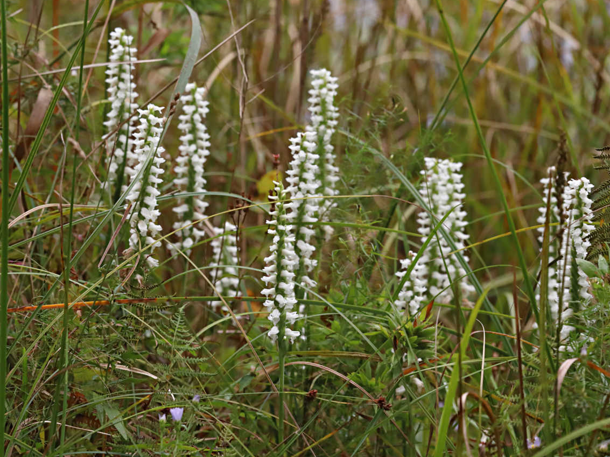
How far off is the point at (412, 282) from the point at (128, 398) in millimeters?
Answer: Roughly 190 mm in a straight line.
What is the distance between the camera and the spiral white orchid flower at pixel (120, 107) in millimeters?
Answer: It's about 759 mm away.
From the camera, how far is the point at (391, 362) in millimeters?
Answer: That's 665 mm.
what depth is the point at (412, 282) at
[millimeters]
Answer: It's roughly 750 mm from the lens.
From the point at (391, 362), how far is the spiral white orchid flower at pixel (120, 107) in millimeters?
Answer: Somewhere around 227 mm.
